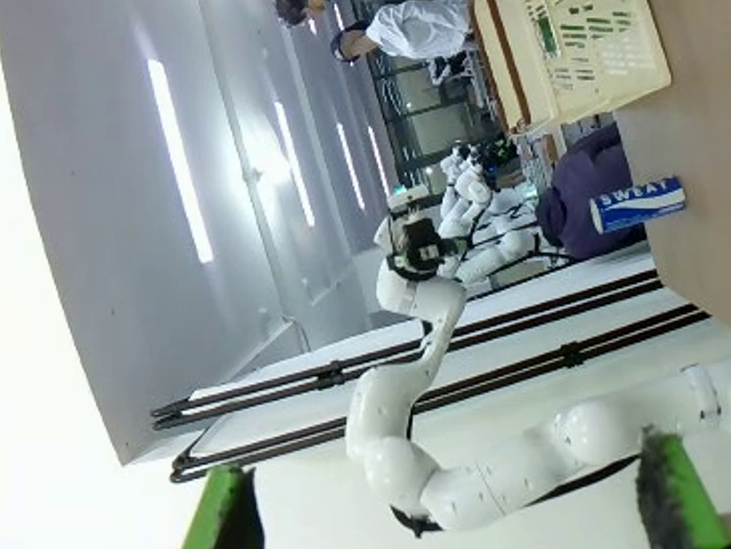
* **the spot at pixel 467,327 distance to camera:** 1.92 m
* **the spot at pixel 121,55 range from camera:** 3.26 m
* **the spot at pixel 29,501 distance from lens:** 2.57 m
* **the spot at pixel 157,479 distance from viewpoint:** 2.42 m
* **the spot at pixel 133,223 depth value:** 3.03 m
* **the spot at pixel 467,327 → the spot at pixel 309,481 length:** 0.63 m
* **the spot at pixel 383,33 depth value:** 3.23 m
